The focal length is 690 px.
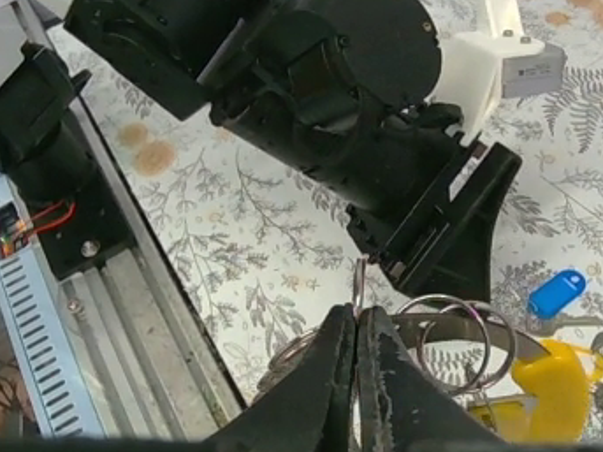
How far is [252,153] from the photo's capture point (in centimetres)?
61.3

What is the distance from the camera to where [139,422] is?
1.612 feet

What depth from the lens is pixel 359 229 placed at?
1.377 ft

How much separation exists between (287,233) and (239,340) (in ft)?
0.318

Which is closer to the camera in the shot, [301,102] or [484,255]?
[301,102]

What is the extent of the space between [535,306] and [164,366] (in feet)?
0.892

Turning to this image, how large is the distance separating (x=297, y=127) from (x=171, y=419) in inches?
9.76

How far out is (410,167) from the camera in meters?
0.373

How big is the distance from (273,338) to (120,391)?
4.57 inches

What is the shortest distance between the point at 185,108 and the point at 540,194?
0.307 meters

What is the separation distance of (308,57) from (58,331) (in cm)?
34.2

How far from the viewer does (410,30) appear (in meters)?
0.297

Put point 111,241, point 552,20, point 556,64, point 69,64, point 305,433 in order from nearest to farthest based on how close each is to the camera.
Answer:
point 305,433 < point 556,64 < point 111,241 < point 552,20 < point 69,64

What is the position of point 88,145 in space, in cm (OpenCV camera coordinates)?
(-19.5, -7.5, 65.5)

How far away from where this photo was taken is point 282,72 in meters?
0.325

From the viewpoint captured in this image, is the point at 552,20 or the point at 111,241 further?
the point at 552,20

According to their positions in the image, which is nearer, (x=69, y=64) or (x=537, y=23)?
(x=537, y=23)

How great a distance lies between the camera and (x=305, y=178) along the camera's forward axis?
585 millimetres

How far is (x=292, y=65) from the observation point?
319mm

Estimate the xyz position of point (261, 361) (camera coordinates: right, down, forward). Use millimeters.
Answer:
(-28, 98, 500)

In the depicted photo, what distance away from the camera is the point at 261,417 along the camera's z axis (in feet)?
0.284

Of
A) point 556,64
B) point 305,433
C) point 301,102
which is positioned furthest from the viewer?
point 556,64

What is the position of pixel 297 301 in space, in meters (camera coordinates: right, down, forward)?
(-0.002, 0.057, 0.520)
